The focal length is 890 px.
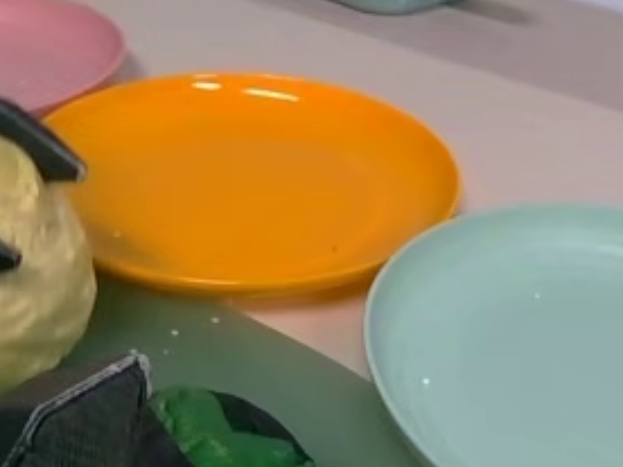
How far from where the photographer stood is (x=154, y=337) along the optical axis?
1.072 feet

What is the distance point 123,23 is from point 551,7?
322mm

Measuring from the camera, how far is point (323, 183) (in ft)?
1.410

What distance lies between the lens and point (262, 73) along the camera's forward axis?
1.641 feet

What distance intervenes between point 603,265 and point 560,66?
0.838 feet

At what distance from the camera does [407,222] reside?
39.6 centimetres

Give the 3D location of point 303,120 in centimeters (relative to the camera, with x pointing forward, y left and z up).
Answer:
(47.6, 0.3, 5.8)

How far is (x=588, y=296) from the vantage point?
357 millimetres

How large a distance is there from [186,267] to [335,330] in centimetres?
6.9

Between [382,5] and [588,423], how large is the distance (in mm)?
443

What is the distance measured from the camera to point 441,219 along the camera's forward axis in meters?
0.386

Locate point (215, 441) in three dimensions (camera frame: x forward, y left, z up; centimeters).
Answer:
(21.4, 2.3, -5.0)

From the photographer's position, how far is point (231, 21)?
627mm

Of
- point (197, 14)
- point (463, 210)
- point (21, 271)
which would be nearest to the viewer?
point (21, 271)

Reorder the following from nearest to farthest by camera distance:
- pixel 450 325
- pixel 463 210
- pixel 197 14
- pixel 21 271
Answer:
pixel 21 271, pixel 450 325, pixel 463 210, pixel 197 14

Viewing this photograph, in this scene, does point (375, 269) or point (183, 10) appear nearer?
point (375, 269)

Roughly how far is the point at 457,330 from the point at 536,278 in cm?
5.3

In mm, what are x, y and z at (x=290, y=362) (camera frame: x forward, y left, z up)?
(319, 7, -46)

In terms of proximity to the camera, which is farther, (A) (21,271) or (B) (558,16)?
(B) (558,16)

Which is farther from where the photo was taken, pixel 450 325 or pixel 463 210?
pixel 463 210

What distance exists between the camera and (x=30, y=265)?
0.267m

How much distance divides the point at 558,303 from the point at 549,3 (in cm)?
41.9

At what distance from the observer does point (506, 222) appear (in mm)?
384
